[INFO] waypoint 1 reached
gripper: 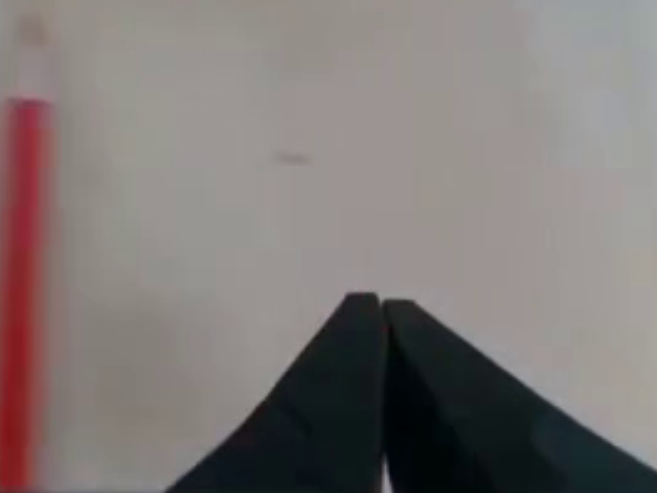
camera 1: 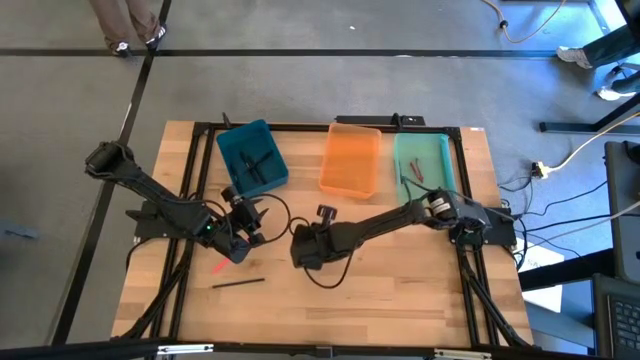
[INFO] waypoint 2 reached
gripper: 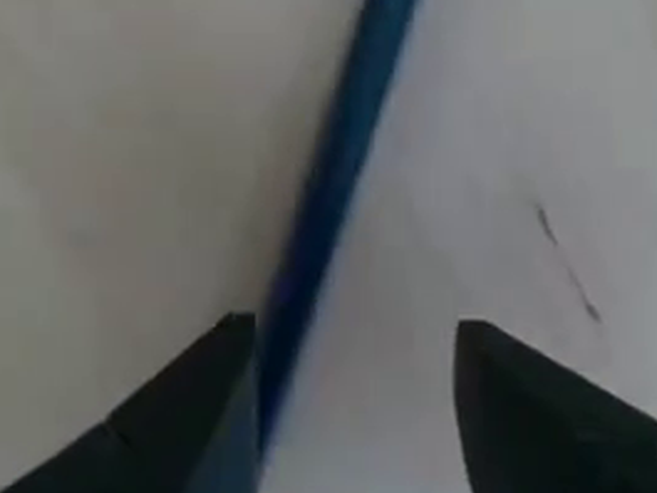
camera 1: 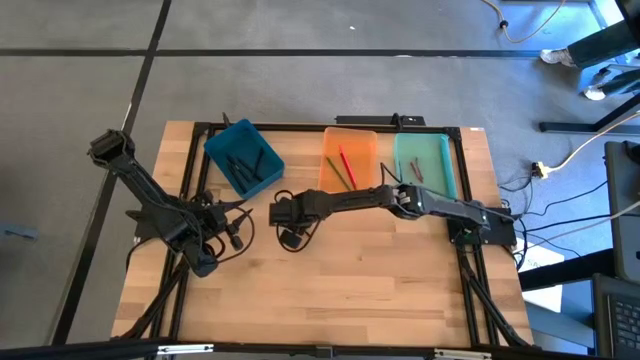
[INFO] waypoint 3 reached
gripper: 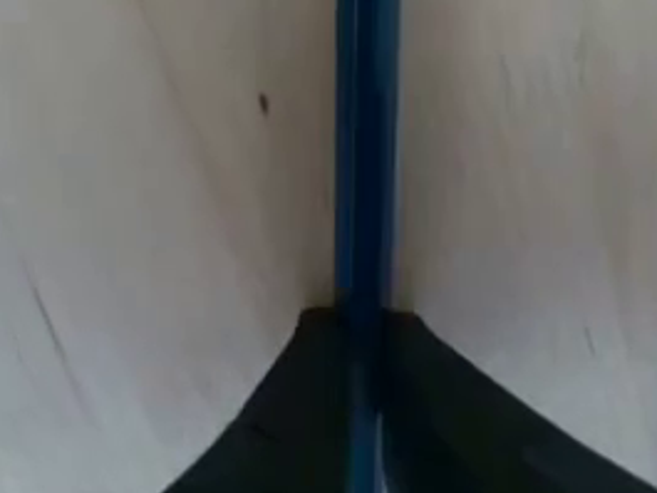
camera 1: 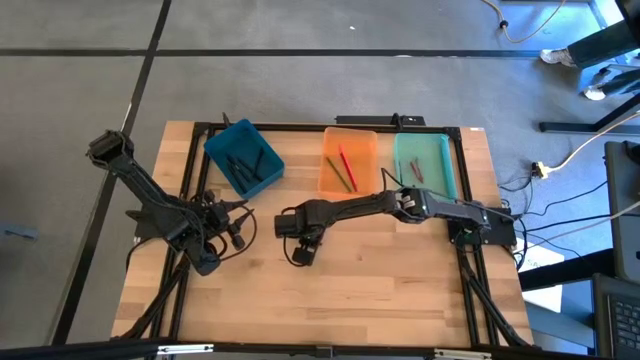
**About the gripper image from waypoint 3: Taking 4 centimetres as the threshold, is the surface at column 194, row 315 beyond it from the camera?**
yes

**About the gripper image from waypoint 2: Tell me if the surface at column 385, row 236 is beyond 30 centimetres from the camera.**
no

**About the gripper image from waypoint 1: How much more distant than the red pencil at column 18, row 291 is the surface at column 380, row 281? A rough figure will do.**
3 centimetres

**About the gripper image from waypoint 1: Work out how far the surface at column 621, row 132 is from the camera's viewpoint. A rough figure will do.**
21 centimetres

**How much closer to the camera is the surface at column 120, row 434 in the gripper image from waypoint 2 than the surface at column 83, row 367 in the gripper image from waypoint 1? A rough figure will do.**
7 centimetres

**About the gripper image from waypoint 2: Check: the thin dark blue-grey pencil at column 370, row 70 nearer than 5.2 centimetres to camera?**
no

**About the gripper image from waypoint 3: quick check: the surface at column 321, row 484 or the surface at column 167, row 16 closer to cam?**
the surface at column 321, row 484

